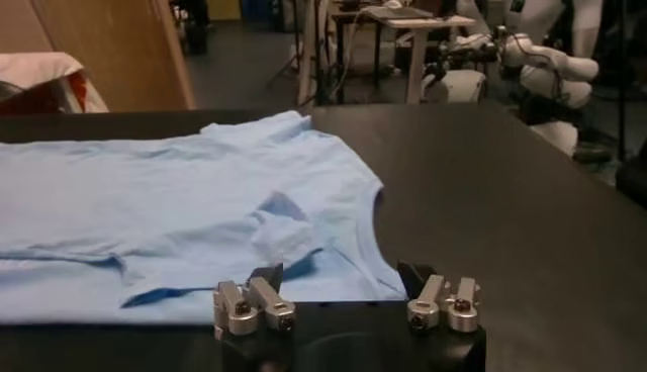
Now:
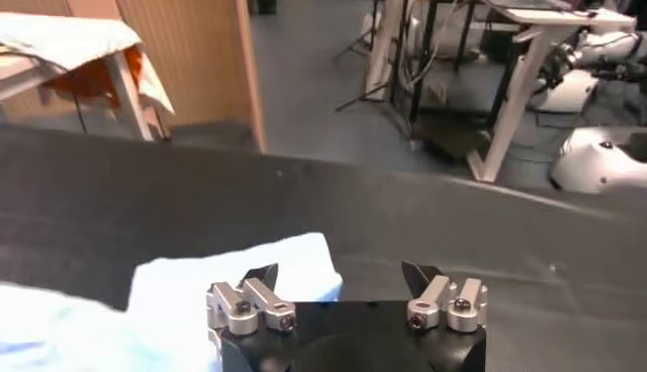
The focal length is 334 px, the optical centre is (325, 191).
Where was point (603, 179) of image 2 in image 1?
hidden
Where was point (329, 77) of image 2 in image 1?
[263, 100]
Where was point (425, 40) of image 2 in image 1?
[338, 56]
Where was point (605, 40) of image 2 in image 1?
[469, 40]
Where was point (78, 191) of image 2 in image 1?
[66, 137]
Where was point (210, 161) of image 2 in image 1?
[160, 114]
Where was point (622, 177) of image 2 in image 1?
hidden
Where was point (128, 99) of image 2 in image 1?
hidden
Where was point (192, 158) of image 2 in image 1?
[146, 115]
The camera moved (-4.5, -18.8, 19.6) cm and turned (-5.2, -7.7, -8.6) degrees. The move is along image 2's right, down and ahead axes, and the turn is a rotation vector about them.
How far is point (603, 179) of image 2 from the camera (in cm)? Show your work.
Match in image 1: hidden, so can't triangulate
Depth by eye ~ 136.8 cm
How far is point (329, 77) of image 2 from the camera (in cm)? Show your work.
Match in image 1: (263, 100)
Lens distortion: small
Without the rotation = (263, 100) rotated by (5.2, 7.7, 8.6) degrees = (324, 63)
Shift in y = 63 - 77 = -14 px
Pixels from centre = 63 - 191 = -128 px
Depth = (focal length * move down - pixels from centre * move ahead) / shift = (334 * (-18.8) - (-128) * 19.6) / (-14) = (-6279.2 - (-2508.8)) / (-14) = -3770.4 / (-14) = 269.3 cm
